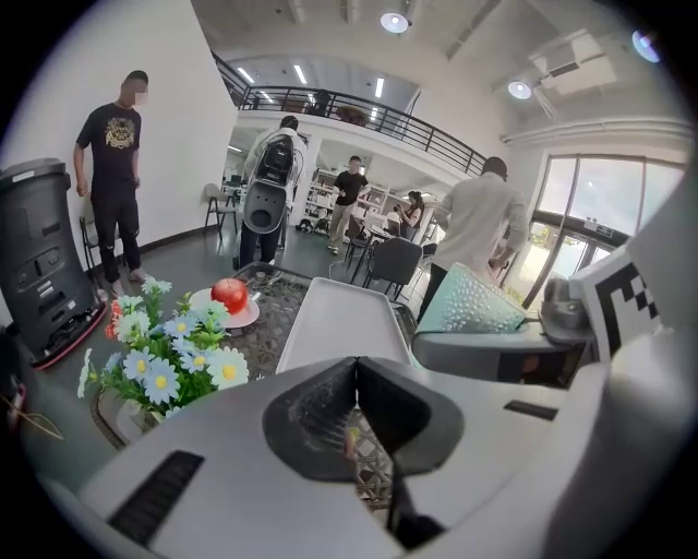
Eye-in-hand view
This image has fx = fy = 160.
more distant: the point at x=311, y=153 or the point at x=409, y=247: point at x=311, y=153
camera range to the tray located at x=336, y=326 (m): 0.4
more remote of the point at x=254, y=375 and the point at x=312, y=261: point at x=312, y=261
